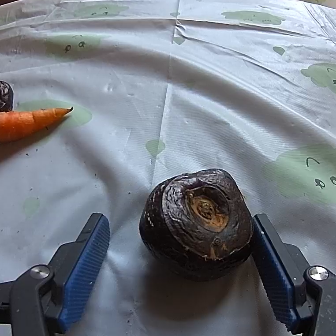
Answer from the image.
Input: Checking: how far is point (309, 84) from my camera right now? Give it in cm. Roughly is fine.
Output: 19 cm
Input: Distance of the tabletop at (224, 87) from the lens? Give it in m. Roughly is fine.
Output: 0.18 m
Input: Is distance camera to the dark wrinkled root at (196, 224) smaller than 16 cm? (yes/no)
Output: yes
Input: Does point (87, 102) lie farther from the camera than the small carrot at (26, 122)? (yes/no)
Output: yes
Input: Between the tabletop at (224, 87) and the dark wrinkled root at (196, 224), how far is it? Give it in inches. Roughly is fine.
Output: 5 in
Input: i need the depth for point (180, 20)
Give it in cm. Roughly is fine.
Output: 25 cm
